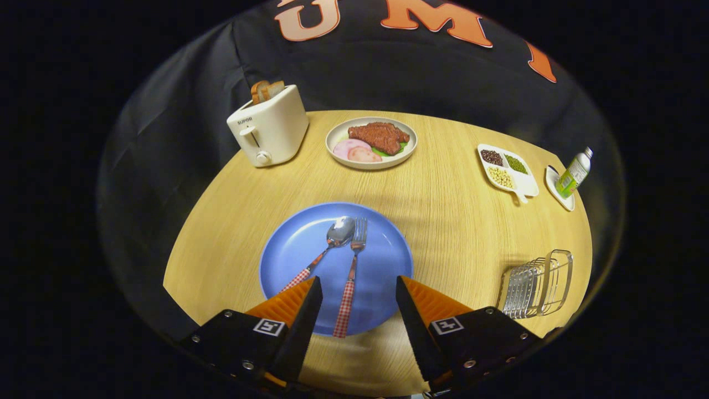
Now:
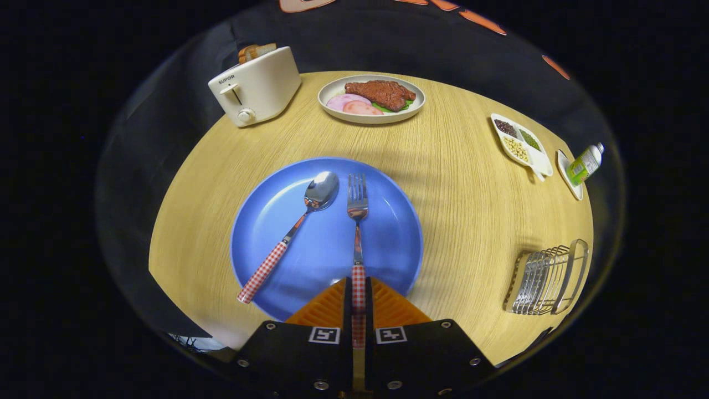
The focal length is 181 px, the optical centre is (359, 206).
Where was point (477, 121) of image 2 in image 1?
[465, 154]
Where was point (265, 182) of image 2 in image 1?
[288, 221]
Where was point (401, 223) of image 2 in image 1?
[396, 253]
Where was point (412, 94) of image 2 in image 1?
[406, 136]
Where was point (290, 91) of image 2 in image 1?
[300, 133]
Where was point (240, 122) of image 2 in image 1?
[258, 163]
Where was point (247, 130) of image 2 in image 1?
[264, 170]
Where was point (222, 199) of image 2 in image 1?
[247, 232]
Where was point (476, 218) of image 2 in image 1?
[461, 244]
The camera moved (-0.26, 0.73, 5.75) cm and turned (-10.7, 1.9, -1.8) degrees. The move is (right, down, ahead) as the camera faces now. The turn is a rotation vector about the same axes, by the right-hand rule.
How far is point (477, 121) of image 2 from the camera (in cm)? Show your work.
Same point in image 1: (465, 154)
Lens distortion: too large to triangulate
Depth by eye ~ 27.4 cm
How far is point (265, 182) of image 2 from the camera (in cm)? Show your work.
Same point in image 1: (288, 221)
Lens distortion: too large to triangulate
Depth by eye ~ 19.1 cm
